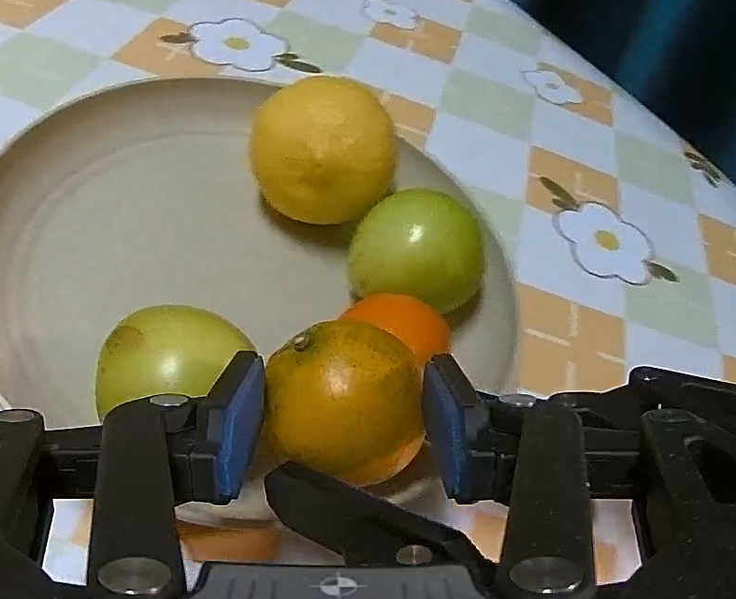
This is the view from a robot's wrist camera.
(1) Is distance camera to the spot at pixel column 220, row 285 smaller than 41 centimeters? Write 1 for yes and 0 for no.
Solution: 1
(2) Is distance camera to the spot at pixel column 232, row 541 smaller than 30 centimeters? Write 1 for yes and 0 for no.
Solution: 1
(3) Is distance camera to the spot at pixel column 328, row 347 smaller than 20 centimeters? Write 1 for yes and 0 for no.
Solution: 1
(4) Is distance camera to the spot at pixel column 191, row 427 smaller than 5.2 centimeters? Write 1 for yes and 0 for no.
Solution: 0
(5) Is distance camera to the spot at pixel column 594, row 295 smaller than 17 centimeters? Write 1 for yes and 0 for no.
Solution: 0
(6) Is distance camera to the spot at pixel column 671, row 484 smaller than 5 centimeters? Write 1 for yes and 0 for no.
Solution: 0
